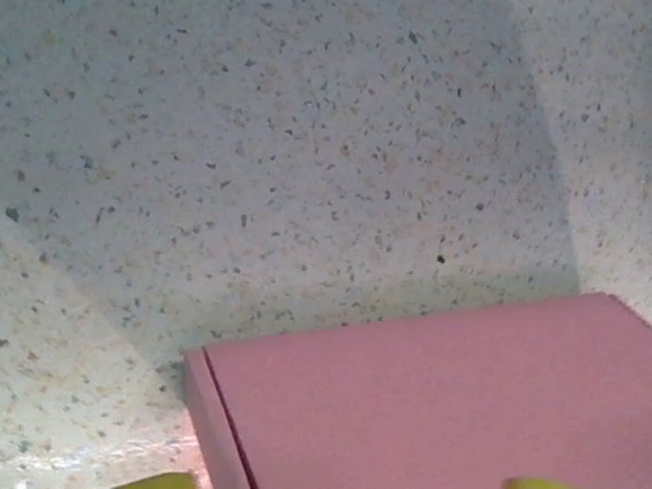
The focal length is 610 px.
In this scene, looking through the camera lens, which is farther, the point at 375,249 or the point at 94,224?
the point at 375,249

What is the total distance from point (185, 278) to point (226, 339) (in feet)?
0.088

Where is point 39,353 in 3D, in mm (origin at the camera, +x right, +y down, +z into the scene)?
(-91, 35, 194)

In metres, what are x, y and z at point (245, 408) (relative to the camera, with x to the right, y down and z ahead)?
(-0.024, 0.050, 0.183)

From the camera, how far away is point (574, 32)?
0.273 meters

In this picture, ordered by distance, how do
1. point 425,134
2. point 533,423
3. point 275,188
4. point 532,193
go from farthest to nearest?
point 532,193, point 425,134, point 275,188, point 533,423

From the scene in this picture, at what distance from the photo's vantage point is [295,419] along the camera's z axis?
0.597 feet

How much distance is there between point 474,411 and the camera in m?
0.196

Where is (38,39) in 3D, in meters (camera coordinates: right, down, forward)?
(-0.085, -0.061, 0.186)

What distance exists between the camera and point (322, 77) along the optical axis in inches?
8.88

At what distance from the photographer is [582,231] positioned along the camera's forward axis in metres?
0.288

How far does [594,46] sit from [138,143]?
0.207m

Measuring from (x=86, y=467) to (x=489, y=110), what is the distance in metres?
0.206

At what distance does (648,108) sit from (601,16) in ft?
0.174

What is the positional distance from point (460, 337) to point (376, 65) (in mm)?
108

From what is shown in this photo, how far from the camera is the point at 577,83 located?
10.90 inches

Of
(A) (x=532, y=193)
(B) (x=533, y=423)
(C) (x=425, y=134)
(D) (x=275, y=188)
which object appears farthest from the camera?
(A) (x=532, y=193)

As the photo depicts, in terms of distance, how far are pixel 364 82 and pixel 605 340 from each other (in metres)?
0.142

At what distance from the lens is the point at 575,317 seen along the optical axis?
25.6cm

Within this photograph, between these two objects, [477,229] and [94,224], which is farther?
[477,229]

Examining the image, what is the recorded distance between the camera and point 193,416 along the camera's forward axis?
20.6 centimetres

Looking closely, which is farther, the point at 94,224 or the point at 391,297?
the point at 391,297

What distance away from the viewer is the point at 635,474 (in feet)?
0.599
